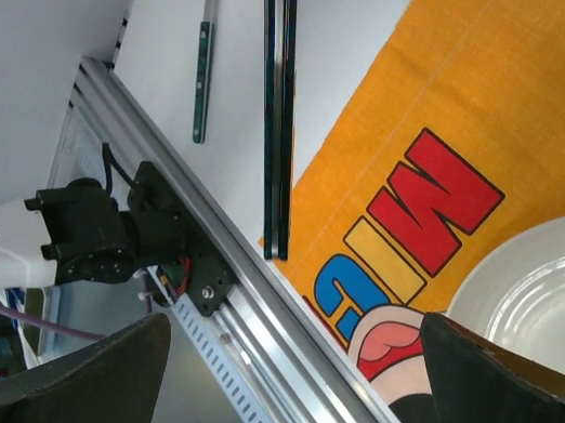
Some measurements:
L/R of the plate located at 561,294 w.r.t. gripper: right
forward distance from the gripper tips along the gripper's pointing direction to the plate located at 561,294: 6.5 cm
